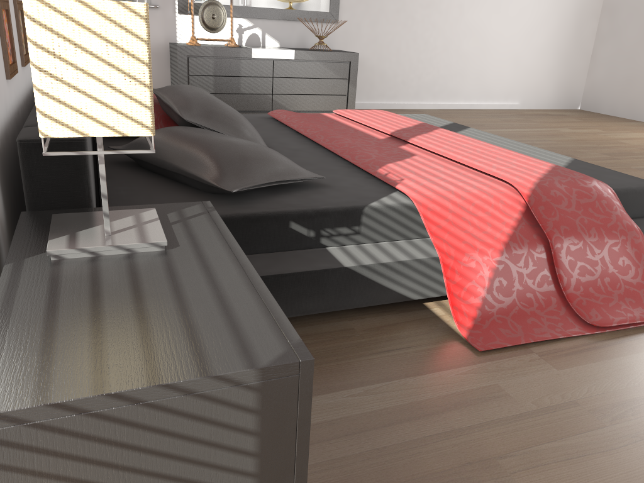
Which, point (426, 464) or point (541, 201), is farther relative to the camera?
point (541, 201)

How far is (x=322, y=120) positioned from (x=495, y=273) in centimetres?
166

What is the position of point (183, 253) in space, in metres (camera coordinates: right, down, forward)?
(-0.25, 0.02, 1.02)

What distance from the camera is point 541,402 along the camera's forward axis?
1.36 metres

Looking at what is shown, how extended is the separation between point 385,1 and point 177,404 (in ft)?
19.3

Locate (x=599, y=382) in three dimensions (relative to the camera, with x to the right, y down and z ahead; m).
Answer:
(0.72, 0.37, 1.45)

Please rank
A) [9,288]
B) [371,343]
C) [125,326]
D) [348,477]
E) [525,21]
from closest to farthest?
[125,326] → [9,288] → [348,477] → [371,343] → [525,21]

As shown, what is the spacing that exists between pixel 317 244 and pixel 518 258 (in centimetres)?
64

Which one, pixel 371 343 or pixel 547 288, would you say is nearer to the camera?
pixel 371 343

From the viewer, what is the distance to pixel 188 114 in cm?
209

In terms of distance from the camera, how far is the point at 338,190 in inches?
74.4

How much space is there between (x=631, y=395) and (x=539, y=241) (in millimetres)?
574

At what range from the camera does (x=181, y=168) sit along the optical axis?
5.78ft

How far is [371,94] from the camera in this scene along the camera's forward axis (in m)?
6.13

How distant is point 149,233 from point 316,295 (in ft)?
2.07

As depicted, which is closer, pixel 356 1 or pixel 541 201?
pixel 541 201

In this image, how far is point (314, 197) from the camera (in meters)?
1.80

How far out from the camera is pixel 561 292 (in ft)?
5.87

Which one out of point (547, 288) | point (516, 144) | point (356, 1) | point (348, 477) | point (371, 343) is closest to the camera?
point (348, 477)

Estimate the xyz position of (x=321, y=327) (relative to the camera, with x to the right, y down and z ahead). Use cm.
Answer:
(0, 25, 163)

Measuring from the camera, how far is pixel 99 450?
0.65 m

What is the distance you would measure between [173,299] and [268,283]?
67 cm

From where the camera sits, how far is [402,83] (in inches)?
245
